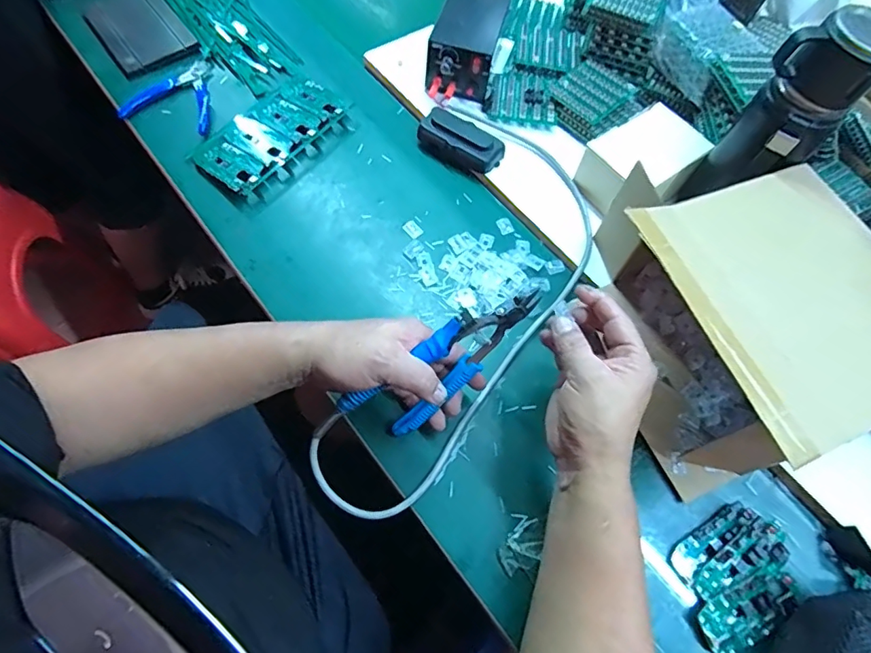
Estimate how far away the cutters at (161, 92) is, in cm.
64.7
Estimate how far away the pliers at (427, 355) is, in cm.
44.3
